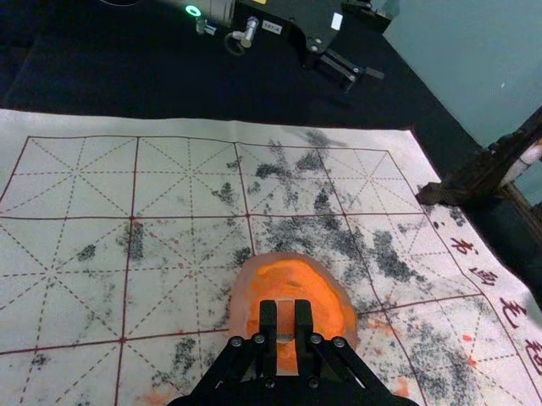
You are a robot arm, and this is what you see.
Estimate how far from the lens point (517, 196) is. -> 31.1 centimetres
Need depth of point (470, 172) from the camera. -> 33.8 centimetres
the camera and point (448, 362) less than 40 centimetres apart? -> yes
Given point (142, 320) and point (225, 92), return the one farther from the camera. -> point (225, 92)
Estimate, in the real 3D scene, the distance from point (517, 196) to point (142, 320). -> 34.2 centimetres
